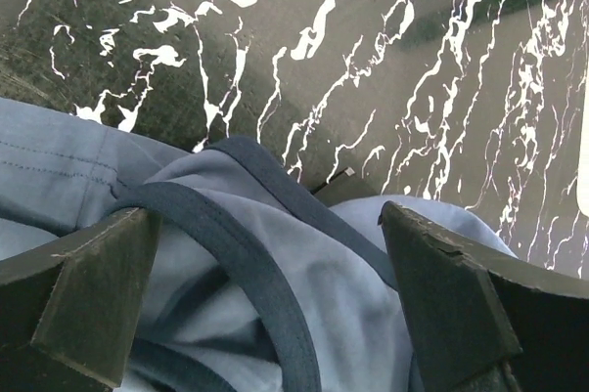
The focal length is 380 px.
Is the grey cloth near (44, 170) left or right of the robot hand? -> left
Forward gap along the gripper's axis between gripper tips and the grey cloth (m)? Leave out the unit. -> 0.008
